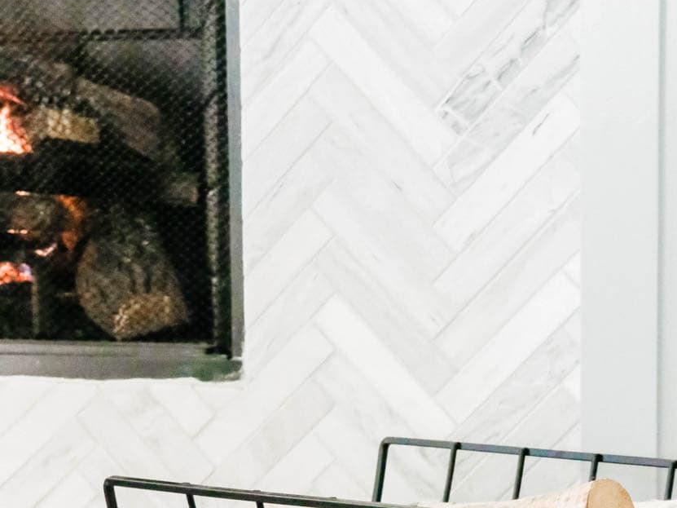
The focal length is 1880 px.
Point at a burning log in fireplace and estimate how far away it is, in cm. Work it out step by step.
Position in the image: (129, 278)
Edge pixels: (107, 212), (147, 334)
Apparent size = √((147 - 107)² + (334 - 212)²) = 128 px
Actual size ≈ 10.7 cm
Distance = focal length · actual size / apparent size = 1880 · 10.7 / 128 = 157.2 cm
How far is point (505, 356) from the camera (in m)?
1.458
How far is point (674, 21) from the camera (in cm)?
135.1
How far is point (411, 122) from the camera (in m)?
1.467
